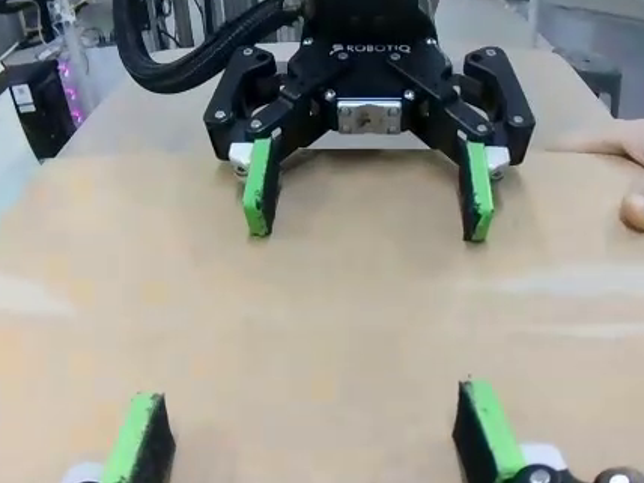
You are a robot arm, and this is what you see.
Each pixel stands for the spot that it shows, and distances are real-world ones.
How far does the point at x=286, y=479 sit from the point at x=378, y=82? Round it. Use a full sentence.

The point at x=378, y=82 and the point at x=286, y=479 sit about 19 cm from each other.

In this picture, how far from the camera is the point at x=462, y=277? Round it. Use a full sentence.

From the viewpoint of this photo, the point at x=462, y=277 is 21 cm away.

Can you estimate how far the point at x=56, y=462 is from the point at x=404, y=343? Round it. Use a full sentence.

The point at x=56, y=462 lies at a distance from the point at x=404, y=343 of about 11 cm.

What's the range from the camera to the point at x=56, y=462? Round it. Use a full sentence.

The distance between the lens and the point at x=56, y=462 is 13 cm.

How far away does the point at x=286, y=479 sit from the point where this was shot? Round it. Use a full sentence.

Measured from the camera, the point at x=286, y=479 is 13 cm away.

